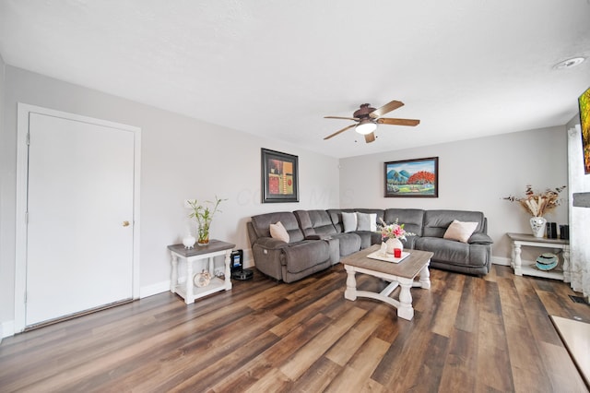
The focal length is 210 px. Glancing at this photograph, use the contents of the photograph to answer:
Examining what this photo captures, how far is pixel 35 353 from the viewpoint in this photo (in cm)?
170

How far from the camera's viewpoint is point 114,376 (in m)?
1.48

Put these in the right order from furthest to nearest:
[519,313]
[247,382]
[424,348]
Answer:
1. [519,313]
2. [424,348]
3. [247,382]

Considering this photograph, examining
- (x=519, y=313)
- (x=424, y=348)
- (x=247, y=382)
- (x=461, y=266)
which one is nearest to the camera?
(x=247, y=382)

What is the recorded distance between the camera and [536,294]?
8.78 ft

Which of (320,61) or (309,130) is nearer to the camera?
(320,61)

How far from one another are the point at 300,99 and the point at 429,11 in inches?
56.7

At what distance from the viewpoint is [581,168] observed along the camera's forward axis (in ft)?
9.12

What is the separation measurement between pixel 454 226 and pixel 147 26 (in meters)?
4.81

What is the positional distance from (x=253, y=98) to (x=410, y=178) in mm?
3990

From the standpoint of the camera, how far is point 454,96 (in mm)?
2484

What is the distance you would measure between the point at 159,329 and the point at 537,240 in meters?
5.11

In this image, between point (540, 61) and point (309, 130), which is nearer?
point (540, 61)

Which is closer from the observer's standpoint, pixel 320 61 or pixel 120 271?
pixel 320 61

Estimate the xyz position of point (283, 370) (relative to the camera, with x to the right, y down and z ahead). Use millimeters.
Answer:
(-81, 1226, 1517)

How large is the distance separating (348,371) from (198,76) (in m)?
2.79

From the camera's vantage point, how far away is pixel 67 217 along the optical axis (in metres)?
2.19

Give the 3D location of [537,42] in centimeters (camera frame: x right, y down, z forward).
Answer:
(184, -116, 163)

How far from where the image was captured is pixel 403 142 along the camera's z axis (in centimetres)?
442

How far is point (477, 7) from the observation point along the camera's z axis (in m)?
1.33

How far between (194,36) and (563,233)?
17.5ft

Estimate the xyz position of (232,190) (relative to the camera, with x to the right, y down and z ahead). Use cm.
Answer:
(-105, -10, 362)

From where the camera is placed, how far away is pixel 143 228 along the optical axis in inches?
104
